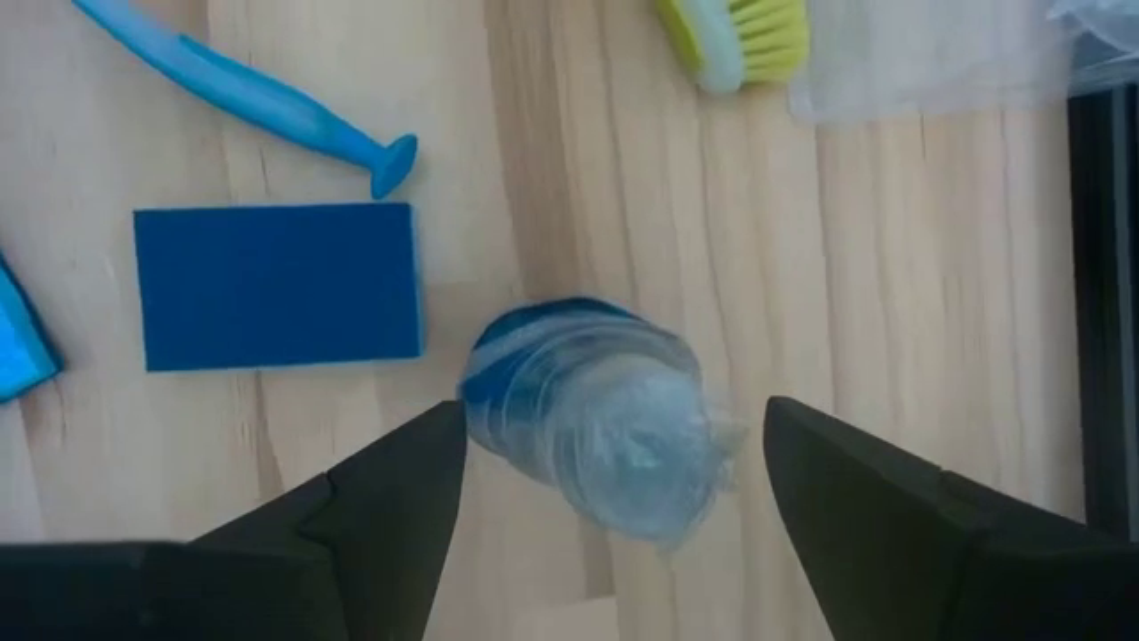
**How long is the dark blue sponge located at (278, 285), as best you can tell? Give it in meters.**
0.105 m

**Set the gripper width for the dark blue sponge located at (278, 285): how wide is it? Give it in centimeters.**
6.2 cm

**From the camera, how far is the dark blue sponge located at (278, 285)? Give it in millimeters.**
226 mm

